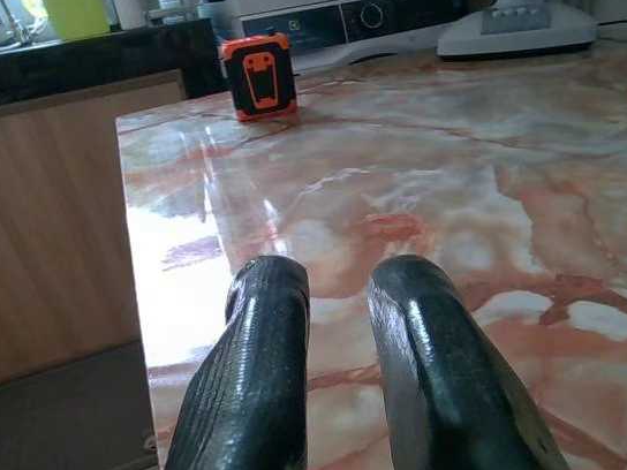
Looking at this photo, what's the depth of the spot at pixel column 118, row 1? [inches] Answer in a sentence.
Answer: The spot at pixel column 118, row 1 is at a depth of 38.6 inches.
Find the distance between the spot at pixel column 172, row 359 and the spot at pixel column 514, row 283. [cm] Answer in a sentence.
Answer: The 3D distance between the spot at pixel column 172, row 359 and the spot at pixel column 514, row 283 comes to 17.1 centimetres.
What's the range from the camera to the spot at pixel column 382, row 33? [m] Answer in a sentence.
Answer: Relative to the camera, the spot at pixel column 382, row 33 sits at a depth of 1.032 metres.
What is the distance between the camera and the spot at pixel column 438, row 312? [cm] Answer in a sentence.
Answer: Measured from the camera, the spot at pixel column 438, row 312 is 7.7 centimetres away.
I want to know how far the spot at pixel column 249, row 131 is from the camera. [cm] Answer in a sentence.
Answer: Measured from the camera, the spot at pixel column 249, row 131 is 54.9 centimetres away.
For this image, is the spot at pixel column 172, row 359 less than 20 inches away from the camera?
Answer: yes
